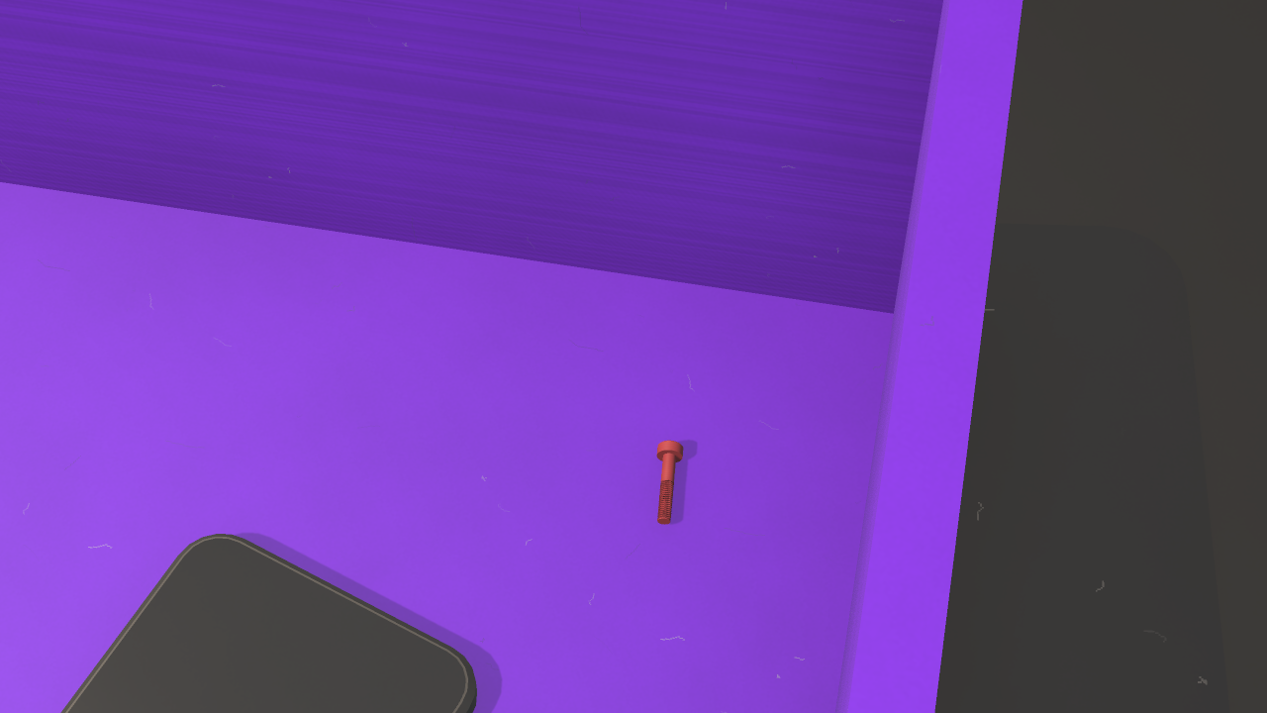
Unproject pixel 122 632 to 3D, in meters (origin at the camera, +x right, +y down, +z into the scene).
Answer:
(-0.107, 0.058, 0.526)

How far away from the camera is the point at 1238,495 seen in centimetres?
55.6

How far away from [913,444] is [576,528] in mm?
246

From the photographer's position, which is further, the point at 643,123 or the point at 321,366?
the point at 321,366

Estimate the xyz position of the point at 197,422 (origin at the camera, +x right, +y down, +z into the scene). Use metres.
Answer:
(-0.097, 0.015, 0.562)

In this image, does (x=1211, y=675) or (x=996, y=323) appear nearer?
(x=1211, y=675)

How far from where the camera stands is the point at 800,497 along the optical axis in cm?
55.1

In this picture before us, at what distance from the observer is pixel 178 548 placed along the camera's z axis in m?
0.55

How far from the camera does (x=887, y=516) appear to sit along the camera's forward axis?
302 millimetres

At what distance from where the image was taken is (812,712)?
1.719ft

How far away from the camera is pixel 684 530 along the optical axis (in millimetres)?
547

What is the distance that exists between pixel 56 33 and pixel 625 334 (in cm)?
14.2

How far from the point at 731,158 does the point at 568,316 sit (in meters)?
0.06

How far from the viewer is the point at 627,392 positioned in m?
0.57

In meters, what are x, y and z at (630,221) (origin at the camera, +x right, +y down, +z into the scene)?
(-0.001, -0.030, 0.565)

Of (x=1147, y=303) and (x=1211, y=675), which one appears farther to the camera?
(x=1147, y=303)

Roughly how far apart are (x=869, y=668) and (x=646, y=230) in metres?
0.28

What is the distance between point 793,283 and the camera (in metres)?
0.57

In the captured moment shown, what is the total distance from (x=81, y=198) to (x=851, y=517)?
19.7cm

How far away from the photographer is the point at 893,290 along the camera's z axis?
0.57 meters

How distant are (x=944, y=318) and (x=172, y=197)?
31.1 centimetres
